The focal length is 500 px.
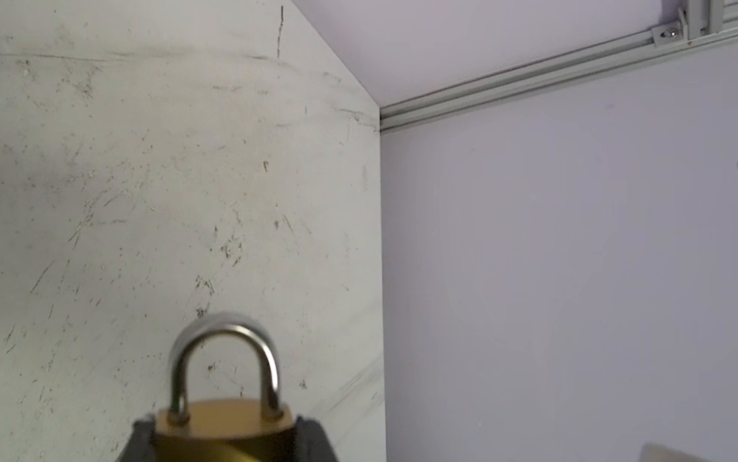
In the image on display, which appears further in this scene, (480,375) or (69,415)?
(480,375)

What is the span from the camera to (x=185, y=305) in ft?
1.212

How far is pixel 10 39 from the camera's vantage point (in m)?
0.251

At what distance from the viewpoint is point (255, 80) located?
1.624 ft

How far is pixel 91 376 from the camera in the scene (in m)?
0.287

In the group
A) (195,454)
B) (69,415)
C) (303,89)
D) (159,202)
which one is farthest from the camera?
(303,89)

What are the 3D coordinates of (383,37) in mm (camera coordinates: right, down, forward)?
(15, -247, 695)

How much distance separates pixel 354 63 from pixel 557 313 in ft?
1.299

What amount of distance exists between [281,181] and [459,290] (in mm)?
335

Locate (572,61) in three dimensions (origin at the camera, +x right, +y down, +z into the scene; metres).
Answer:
(0.255, -0.215, 0.749)

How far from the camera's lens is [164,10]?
37.9 cm

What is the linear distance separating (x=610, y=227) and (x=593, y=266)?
0.158 ft

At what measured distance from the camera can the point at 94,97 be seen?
0.304 metres

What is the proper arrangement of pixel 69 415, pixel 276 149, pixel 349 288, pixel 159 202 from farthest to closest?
1. pixel 349 288
2. pixel 276 149
3. pixel 159 202
4. pixel 69 415

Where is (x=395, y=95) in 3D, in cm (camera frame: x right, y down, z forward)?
(3.5, -20.2, 82.3)

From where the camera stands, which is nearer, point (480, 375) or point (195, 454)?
point (195, 454)

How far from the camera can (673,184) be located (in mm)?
694

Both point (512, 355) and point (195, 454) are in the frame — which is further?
point (512, 355)

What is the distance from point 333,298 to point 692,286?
0.382m

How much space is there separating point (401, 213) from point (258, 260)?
38.2 centimetres

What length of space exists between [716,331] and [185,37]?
606mm

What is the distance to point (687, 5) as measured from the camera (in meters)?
0.655

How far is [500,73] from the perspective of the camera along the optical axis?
0.784 m
